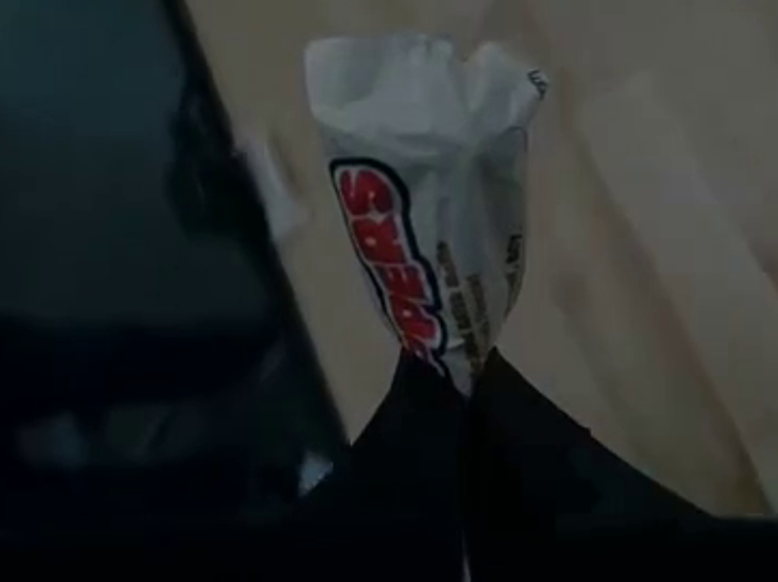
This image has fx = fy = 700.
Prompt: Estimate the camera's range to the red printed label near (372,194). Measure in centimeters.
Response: approximately 8.7 cm

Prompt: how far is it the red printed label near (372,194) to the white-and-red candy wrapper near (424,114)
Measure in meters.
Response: approximately 0.012 m

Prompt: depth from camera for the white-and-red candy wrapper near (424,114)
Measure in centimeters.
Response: approximately 8.6 cm

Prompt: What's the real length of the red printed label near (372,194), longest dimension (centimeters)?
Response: approximately 2.8 cm

